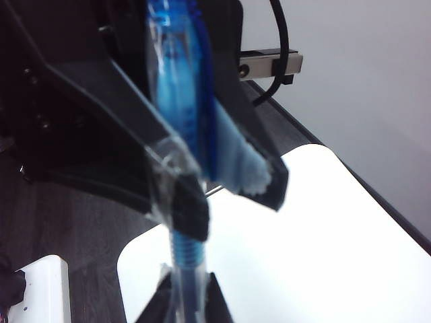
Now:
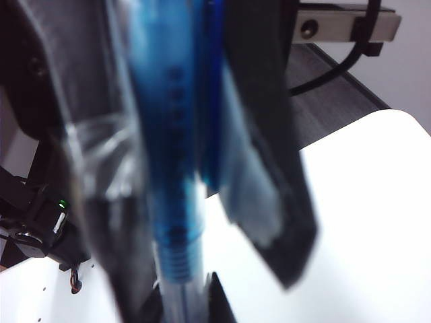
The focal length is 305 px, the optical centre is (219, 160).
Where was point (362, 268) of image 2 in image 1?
[297, 295]
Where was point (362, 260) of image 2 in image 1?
[296, 288]
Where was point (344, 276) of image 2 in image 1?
[281, 304]
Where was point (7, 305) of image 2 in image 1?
out of view
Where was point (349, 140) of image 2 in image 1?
hidden
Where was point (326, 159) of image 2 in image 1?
hidden
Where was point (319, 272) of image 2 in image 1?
[259, 303]
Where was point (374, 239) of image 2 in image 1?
[306, 267]
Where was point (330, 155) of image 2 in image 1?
hidden
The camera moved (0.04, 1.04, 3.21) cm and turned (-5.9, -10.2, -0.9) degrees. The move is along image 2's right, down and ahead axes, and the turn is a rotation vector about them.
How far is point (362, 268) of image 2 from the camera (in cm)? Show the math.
Match in image 1: (297, 295)
Lens distortion: small
Corrected for the turn = (297, 295) rotated by (5.9, 10.2, 0.9) degrees = (352, 268)
Shift in x = 352 − 362 = -10 px
Pixels from centre = 352 − 219 = 133 px
Depth = (focal length × move right − pixels from centre × move ahead) ÷ shift = (305 × 0.04 − 133 × 3.21) ÷ (-10) = (12.2 − 426.93) ÷ (-10) = -414.73 ÷ (-10) = 41.5 cm
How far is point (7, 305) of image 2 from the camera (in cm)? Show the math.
Match in image 1: out of view, so can't triangulate
Depth by eye ≈ 57.1 cm
